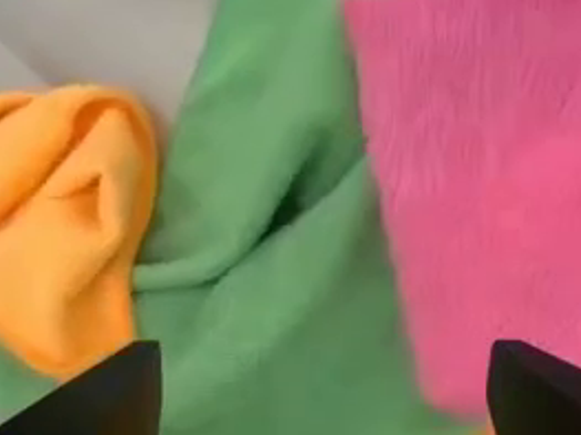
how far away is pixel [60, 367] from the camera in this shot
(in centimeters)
29.9 cm

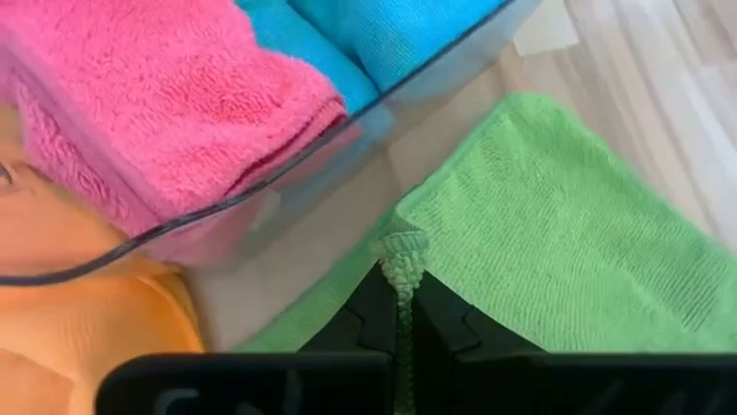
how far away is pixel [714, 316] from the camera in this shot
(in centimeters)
18.2 cm

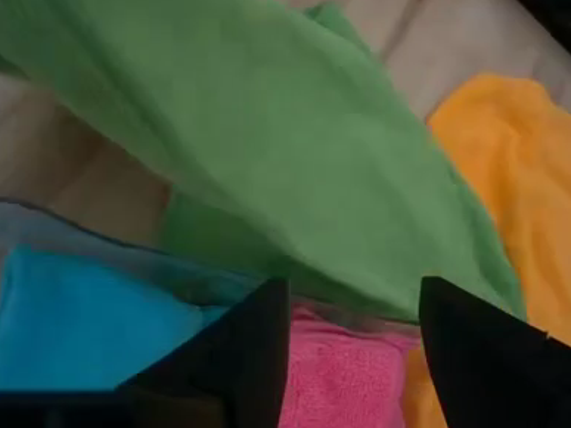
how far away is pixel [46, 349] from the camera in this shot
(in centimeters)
21.6 cm

